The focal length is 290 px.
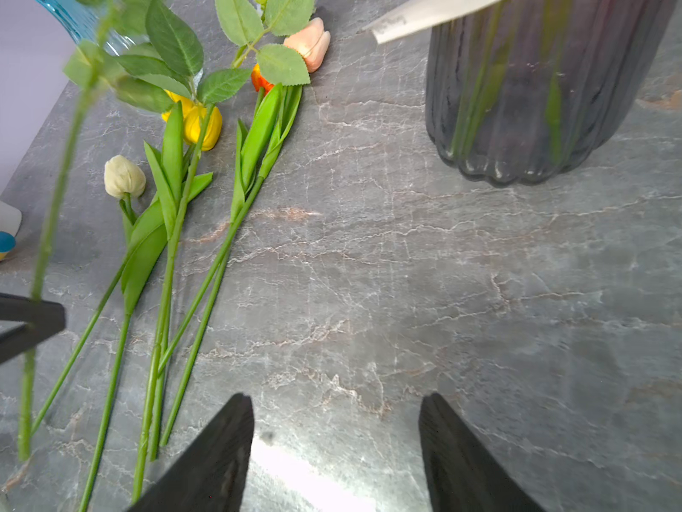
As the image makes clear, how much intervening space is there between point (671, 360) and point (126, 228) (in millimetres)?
405

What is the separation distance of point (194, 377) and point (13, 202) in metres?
0.48

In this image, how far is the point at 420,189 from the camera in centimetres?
20.3

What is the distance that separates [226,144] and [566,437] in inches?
13.02

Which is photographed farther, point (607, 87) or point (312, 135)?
point (312, 135)

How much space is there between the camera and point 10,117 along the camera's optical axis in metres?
0.48

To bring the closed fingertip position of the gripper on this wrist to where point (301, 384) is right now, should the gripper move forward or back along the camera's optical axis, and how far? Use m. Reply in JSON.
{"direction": "forward", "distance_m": 0.095}

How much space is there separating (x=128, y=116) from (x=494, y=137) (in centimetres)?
45.5

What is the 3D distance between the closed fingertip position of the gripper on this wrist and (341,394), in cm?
9.1

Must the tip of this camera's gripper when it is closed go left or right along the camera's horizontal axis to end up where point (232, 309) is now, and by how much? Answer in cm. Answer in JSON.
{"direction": "left", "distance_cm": 8.5}

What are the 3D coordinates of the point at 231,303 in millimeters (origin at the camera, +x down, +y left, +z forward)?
(35, 88, 230)

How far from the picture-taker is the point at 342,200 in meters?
0.22

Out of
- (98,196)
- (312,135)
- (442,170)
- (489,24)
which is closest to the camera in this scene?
(489,24)

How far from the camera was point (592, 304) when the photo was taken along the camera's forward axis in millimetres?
152

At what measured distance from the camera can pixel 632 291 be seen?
0.15 metres

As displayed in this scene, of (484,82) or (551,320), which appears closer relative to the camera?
(484,82)

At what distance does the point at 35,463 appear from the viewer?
0.825 feet

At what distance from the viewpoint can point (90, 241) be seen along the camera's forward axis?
1.064ft

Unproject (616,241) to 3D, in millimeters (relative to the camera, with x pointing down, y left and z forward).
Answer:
(-8, -147, 157)

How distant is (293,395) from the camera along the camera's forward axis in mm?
191

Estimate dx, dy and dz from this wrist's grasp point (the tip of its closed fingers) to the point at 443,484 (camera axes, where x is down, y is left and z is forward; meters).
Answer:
(0.011, -0.030, -0.014)

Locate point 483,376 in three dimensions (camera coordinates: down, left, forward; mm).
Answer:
(60, -77, 159)

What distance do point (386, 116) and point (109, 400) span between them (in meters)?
0.32

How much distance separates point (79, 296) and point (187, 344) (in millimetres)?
173

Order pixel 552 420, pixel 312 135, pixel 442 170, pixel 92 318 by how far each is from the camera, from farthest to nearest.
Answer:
pixel 92 318 → pixel 312 135 → pixel 442 170 → pixel 552 420

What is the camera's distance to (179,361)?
9.07 inches

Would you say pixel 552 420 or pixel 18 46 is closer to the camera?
pixel 552 420
